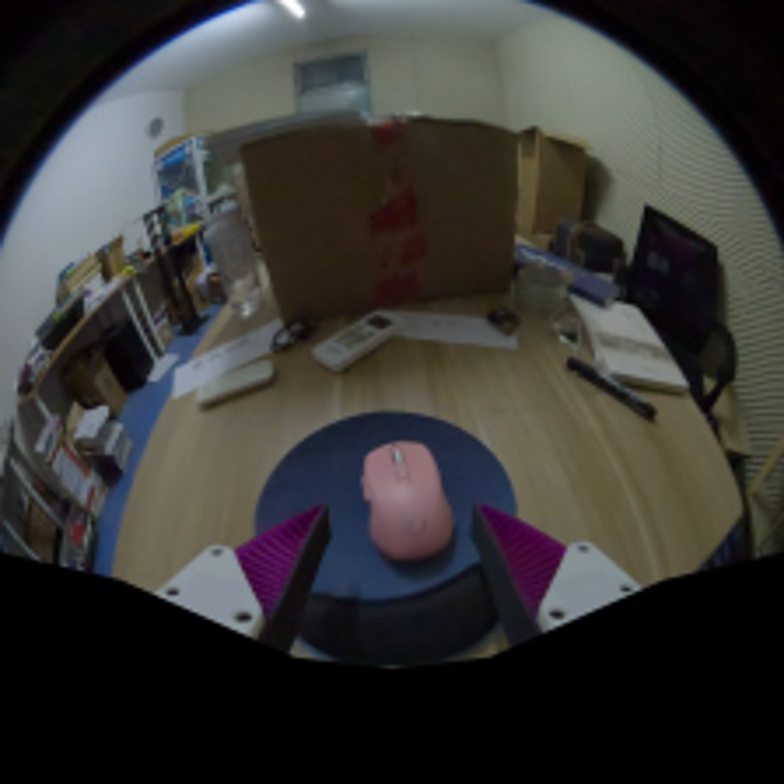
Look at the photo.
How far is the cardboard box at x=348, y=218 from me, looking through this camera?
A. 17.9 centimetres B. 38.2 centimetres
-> B. 38.2 centimetres
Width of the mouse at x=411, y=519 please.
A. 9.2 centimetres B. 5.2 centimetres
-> B. 5.2 centimetres
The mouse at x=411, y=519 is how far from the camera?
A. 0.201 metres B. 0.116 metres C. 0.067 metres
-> A. 0.201 metres
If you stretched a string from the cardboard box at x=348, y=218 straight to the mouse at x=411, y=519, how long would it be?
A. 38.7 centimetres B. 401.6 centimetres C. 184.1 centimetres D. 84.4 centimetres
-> A. 38.7 centimetres
